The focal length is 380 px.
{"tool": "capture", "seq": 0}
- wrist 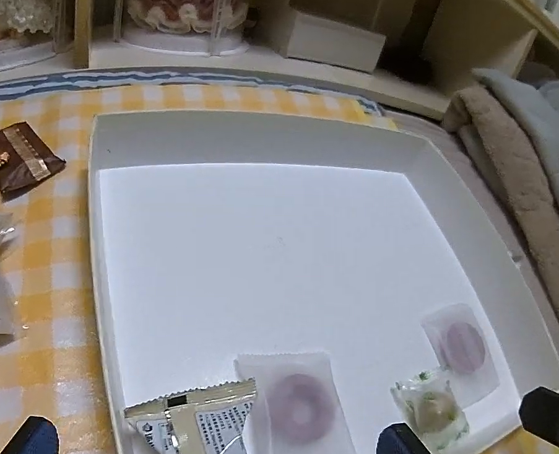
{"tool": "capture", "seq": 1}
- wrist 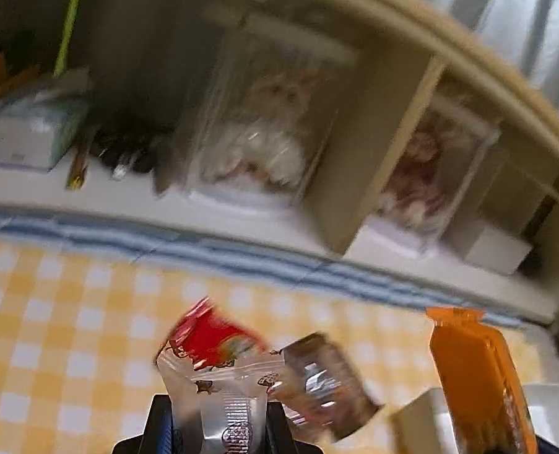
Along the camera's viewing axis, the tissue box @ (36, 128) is 14in out.
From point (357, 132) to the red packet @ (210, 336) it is 11in.
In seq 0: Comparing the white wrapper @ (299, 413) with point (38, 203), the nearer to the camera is the white wrapper @ (299, 413).
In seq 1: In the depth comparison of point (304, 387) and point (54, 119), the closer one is point (304, 387).
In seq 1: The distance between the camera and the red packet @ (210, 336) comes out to 11in.
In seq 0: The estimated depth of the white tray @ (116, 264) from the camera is 10in.
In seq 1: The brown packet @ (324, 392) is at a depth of 11in.
